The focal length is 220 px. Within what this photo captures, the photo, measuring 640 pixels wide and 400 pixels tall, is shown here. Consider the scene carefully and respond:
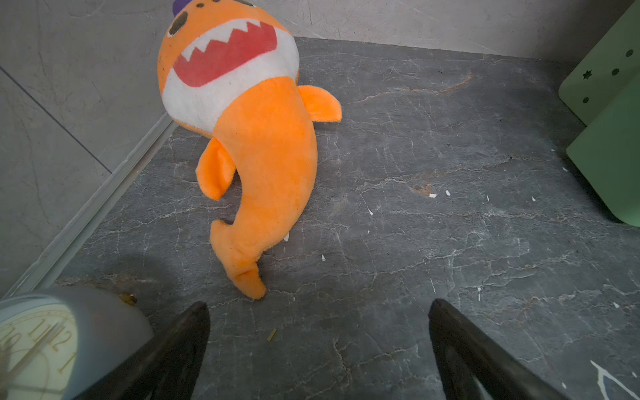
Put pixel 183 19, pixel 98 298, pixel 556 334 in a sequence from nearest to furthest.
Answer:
pixel 98 298 < pixel 556 334 < pixel 183 19

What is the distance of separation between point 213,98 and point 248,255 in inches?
4.15

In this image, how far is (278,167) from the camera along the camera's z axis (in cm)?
15.1

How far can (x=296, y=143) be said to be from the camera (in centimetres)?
15.8

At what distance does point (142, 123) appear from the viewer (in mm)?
292

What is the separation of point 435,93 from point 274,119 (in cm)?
22.7

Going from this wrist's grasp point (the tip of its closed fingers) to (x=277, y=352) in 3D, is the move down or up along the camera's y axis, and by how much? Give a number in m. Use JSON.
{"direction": "down", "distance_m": 0.039}

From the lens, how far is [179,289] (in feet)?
0.50

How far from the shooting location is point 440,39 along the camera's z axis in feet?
1.18

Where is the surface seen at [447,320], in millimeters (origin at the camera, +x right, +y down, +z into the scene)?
(50, 48, 88)

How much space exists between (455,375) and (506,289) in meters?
0.10

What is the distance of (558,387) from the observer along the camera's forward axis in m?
0.12

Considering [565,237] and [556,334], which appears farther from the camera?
[565,237]

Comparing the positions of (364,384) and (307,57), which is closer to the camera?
(364,384)

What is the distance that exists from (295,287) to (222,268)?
54 mm

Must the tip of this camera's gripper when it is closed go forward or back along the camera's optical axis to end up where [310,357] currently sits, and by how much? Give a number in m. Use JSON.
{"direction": "forward", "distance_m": 0.037}

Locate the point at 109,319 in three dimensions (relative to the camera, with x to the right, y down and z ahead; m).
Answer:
(-0.102, 0.059, 0.108)

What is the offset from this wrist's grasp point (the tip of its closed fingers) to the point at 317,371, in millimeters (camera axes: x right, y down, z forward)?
(-1, 46, 33)

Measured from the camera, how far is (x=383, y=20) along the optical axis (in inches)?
13.97

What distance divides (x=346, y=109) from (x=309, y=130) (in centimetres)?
10.9

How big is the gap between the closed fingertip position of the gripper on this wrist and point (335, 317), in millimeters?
56

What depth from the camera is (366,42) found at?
360 mm

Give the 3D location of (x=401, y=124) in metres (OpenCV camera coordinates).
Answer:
(0.090, -0.067, 0.247)

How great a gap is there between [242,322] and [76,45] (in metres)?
0.29

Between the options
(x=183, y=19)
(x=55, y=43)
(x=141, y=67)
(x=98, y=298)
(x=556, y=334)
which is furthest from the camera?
(x=141, y=67)

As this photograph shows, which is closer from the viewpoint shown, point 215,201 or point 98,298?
point 98,298

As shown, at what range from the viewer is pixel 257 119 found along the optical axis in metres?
0.15
